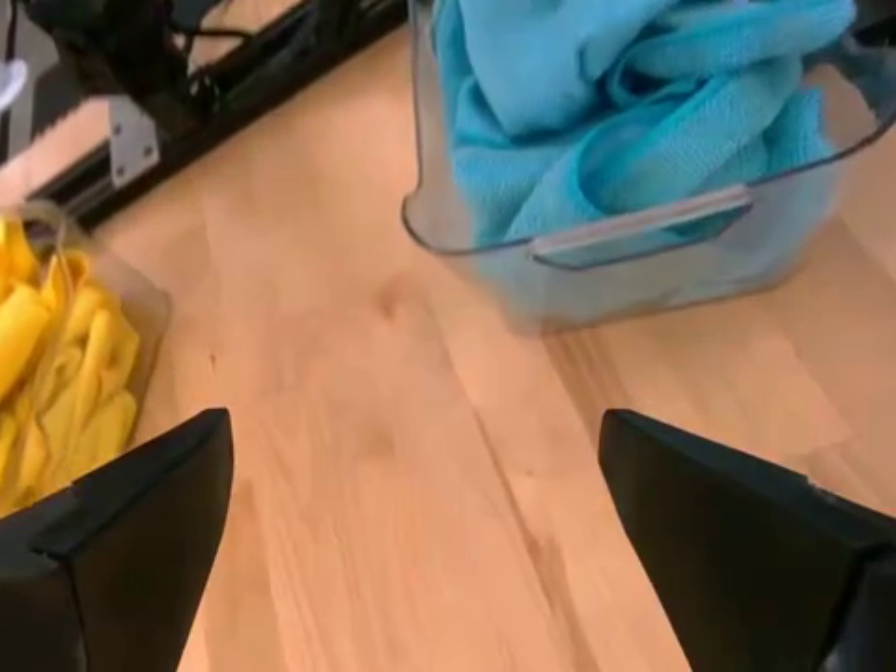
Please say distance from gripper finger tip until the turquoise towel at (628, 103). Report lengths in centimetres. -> About 18.1 centimetres straight-line.
